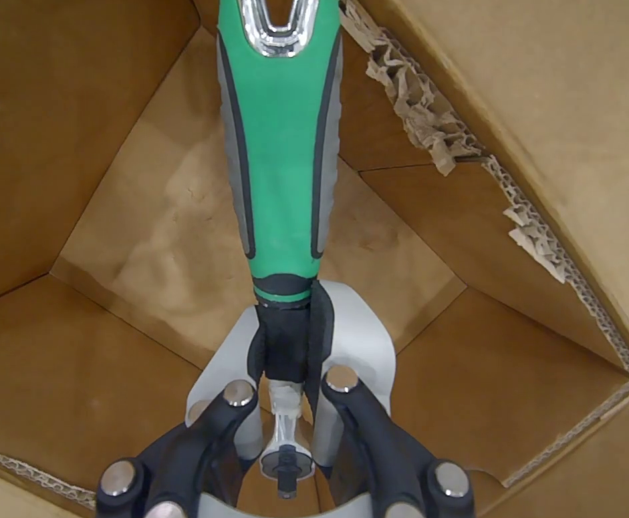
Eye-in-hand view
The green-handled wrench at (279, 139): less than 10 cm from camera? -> yes
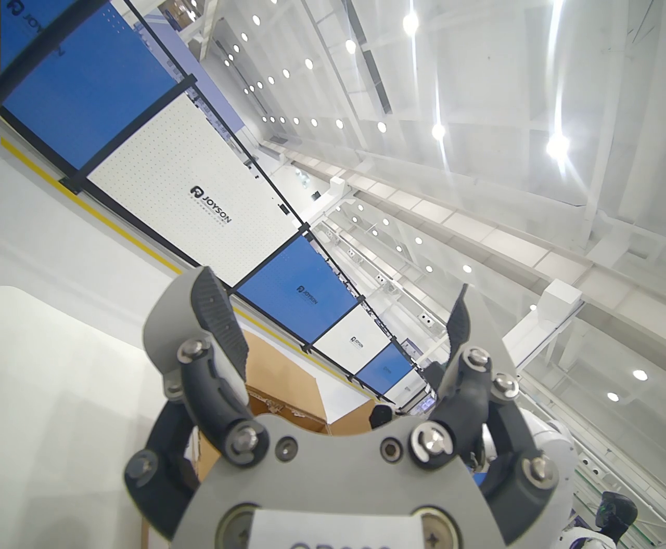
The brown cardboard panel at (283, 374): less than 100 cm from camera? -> yes
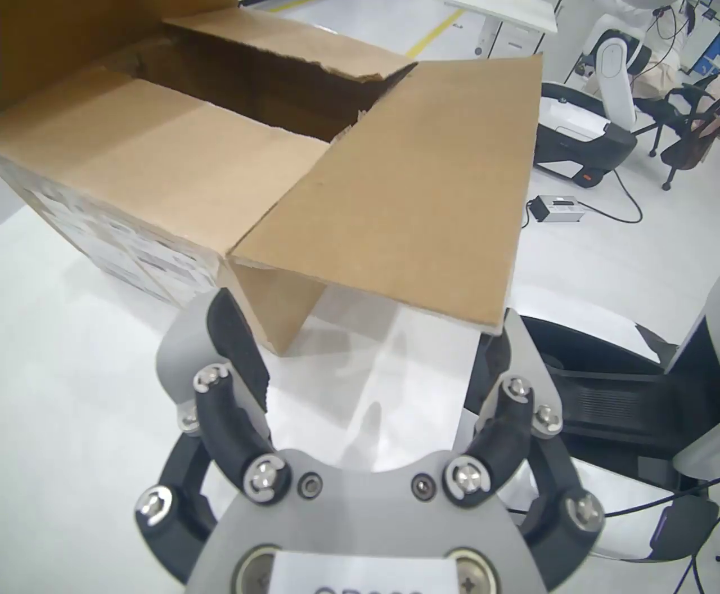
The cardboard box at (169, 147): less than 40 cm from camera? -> yes
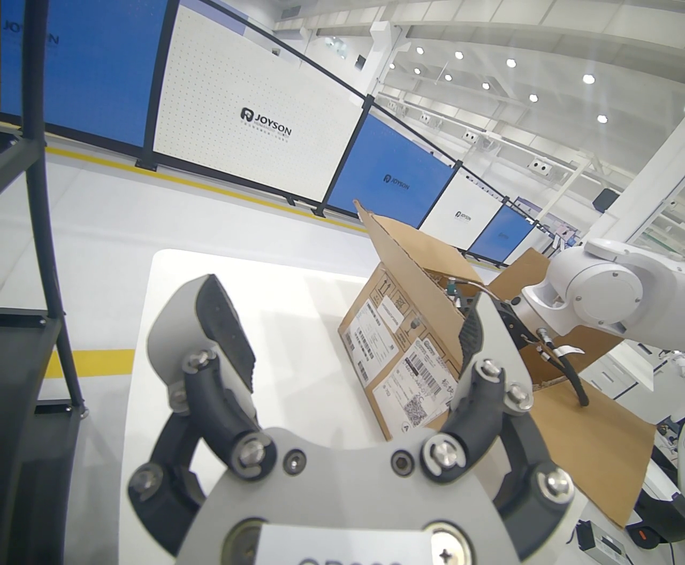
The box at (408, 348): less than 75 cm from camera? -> yes
